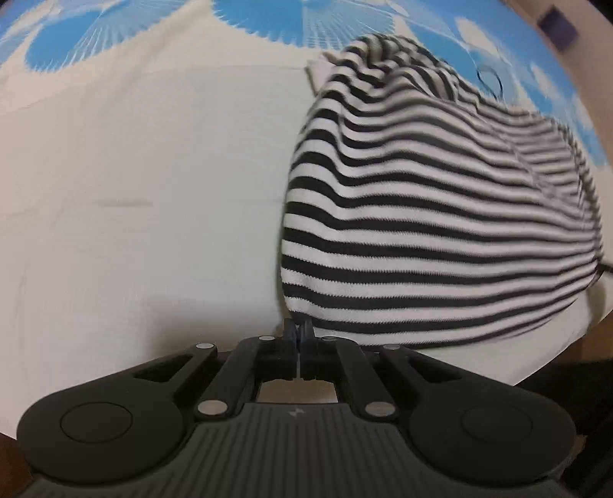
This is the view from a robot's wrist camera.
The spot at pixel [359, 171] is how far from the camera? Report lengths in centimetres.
19 cm

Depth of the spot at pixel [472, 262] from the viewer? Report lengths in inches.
7 in

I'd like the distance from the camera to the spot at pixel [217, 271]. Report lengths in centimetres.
18 cm

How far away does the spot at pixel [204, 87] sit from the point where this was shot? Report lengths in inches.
8 in

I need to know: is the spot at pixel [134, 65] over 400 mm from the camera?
Nope

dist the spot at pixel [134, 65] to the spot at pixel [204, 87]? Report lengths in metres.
0.09 m

